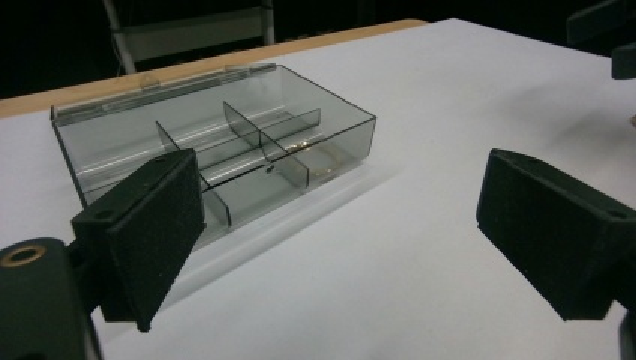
Operator: Does the point at (402,341) fall at a range of less than 10 cm from the camera? (yes/no)
Robot: no
Operator: Need depth of the point at (288,338) from the camera.
Robot: approx. 16.0 cm
Operator: depth of the point at (324,182)
Robot: approx. 24.7 cm
Operator: I'd like the distance from the camera to the point at (614,131).
Robot: approx. 32.4 cm
Operator: What is the depth value of the point at (272,74)?
Robot: approx. 30.6 cm
Operator: Which object, the point at (209,161) or the point at (362,284), has more distance to the camera?
Robot: the point at (209,161)
Operator: Find the distance between the point at (614,131) and the point at (362,284).
Robot: approx. 32.5 cm
